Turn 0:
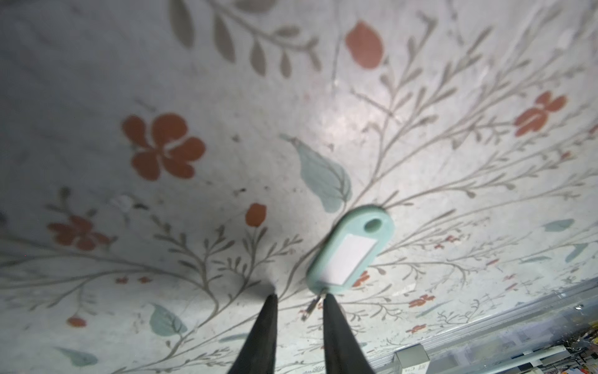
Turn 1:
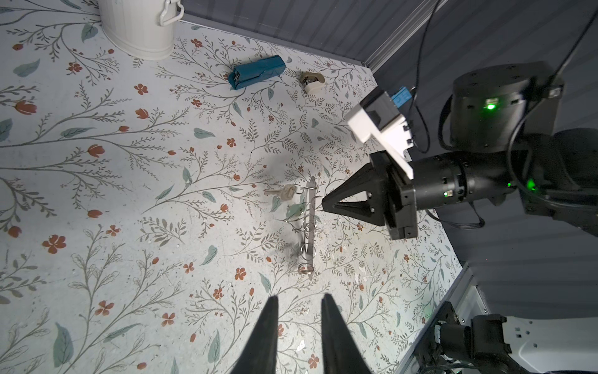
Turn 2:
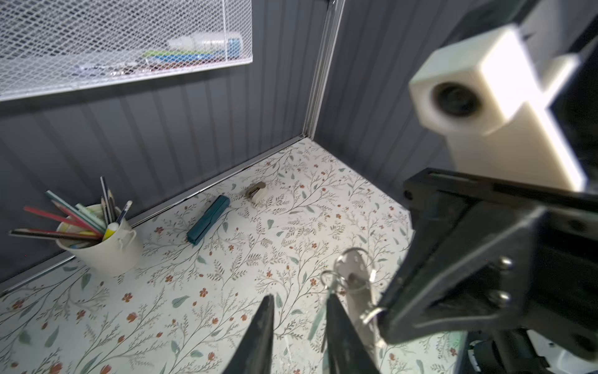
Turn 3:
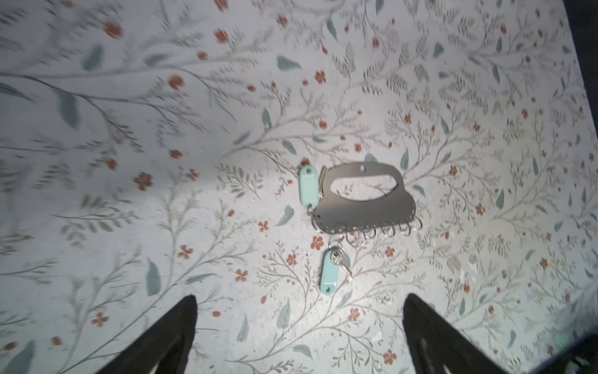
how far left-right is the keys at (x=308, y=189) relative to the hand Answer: 1.4 cm right
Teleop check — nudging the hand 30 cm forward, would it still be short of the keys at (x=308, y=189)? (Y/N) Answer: N
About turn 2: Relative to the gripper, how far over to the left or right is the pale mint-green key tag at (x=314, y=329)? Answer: 3.6 cm right
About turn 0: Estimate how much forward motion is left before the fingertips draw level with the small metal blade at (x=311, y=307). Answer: 1.1 cm
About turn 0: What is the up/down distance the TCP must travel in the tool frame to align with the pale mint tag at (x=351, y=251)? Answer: 2.8 cm up
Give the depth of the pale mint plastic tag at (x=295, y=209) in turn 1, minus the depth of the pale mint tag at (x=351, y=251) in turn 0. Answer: 30.6 cm
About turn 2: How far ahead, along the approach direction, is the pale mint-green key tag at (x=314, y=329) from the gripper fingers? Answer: 19.7 cm
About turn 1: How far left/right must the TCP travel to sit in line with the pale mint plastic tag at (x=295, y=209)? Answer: 0.3 cm left
